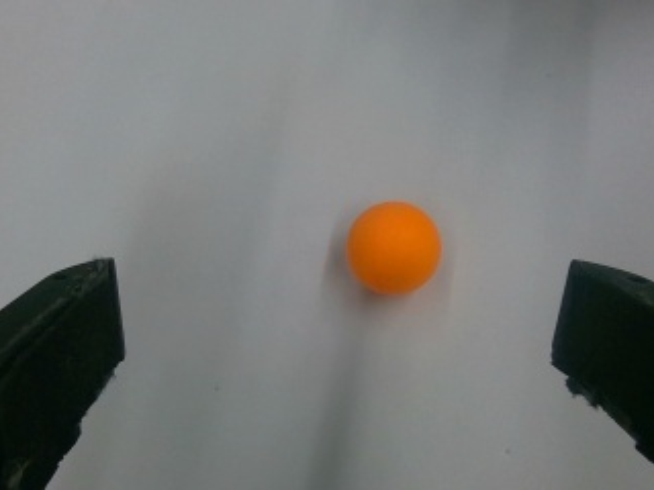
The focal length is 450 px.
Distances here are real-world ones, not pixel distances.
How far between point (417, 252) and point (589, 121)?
126 mm

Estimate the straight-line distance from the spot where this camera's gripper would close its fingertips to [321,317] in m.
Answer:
0.10

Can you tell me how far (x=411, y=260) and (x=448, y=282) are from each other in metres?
0.04

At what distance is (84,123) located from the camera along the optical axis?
10.11 inches

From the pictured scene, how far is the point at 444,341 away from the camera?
0.20 m

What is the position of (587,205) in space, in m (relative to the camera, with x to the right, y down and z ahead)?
(0.123, -0.019, 0.217)

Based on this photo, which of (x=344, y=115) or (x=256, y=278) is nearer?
(x=256, y=278)

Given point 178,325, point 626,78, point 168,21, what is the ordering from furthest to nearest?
1. point 168,21
2. point 626,78
3. point 178,325

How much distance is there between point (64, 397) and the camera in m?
0.07

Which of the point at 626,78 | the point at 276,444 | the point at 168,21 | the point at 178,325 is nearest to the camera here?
the point at 276,444

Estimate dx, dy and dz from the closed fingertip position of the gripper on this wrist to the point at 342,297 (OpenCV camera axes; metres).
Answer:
(0.005, 0.017, 0.098)

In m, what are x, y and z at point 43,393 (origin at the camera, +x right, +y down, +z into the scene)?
(-0.040, 0.021, 0.060)

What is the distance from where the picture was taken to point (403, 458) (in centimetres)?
18.8

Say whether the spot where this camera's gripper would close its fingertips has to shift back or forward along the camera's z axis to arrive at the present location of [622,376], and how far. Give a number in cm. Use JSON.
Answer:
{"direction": "back", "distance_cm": 4.5}

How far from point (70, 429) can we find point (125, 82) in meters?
0.25

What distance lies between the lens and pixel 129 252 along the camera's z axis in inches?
8.98

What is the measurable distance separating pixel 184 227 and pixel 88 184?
0.07m

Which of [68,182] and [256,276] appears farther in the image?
[68,182]

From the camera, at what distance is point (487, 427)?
19.0cm

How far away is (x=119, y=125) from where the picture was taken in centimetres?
25.4

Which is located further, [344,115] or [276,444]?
[344,115]

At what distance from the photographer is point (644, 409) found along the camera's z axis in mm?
67

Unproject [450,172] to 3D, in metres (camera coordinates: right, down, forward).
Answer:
(0.062, -0.037, 0.228)

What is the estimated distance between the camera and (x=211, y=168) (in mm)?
240

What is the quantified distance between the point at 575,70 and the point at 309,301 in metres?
0.18

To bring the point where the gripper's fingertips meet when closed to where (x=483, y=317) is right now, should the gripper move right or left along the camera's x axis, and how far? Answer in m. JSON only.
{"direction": "right", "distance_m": 0.068}

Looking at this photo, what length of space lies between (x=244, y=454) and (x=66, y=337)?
0.15 m
